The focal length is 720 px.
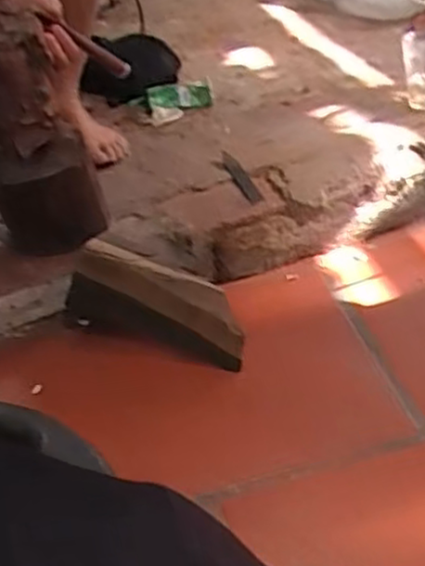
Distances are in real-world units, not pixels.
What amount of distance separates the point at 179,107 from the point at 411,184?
46.2cm

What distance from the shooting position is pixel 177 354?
0.902 m

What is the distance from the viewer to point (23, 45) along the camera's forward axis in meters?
0.784

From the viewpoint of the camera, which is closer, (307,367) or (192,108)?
(307,367)

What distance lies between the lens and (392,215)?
1.046 metres

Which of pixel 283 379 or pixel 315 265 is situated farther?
pixel 315 265

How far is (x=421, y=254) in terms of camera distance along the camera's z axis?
1007mm

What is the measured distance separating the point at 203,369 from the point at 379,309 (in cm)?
24.9

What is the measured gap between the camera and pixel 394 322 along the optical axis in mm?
939

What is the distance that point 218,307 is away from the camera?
84.1 cm

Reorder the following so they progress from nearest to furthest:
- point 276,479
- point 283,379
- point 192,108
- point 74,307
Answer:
point 276,479 → point 283,379 → point 74,307 → point 192,108

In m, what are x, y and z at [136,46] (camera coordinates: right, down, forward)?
(-0.134, -0.416, 1.340)

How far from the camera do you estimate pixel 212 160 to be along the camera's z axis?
1.096 metres

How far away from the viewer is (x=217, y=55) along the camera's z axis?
1.484 meters

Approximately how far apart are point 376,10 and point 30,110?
1062 mm

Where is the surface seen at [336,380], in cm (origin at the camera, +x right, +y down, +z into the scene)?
(14.6, 11.5, 84.2)

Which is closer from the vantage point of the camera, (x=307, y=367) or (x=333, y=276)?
(x=307, y=367)

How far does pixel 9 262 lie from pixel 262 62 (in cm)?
72.4

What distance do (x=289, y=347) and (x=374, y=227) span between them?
10.50 inches

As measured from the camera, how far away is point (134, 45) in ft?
4.450

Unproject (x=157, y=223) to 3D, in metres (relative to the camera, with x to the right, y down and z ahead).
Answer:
(-0.074, -0.079, 0.986)

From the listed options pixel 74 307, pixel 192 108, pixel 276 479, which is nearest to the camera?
pixel 276 479

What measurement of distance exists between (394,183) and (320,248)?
0.139m
